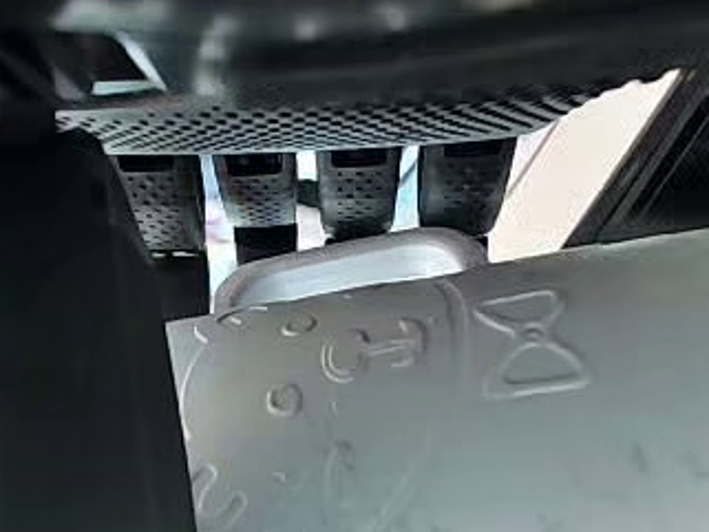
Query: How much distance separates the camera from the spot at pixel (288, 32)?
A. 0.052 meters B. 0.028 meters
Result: A
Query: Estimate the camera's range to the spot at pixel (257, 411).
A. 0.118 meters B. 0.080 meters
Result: B
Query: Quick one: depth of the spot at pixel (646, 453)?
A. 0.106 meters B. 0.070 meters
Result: B
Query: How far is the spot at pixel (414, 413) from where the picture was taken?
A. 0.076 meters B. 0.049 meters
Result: A
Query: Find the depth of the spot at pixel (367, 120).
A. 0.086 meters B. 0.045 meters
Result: A
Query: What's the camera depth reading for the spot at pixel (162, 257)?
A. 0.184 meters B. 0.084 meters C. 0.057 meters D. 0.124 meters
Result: D
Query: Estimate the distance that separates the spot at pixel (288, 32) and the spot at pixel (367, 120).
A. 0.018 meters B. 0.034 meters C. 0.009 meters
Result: B
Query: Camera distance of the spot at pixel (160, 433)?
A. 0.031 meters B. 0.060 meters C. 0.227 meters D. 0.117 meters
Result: B
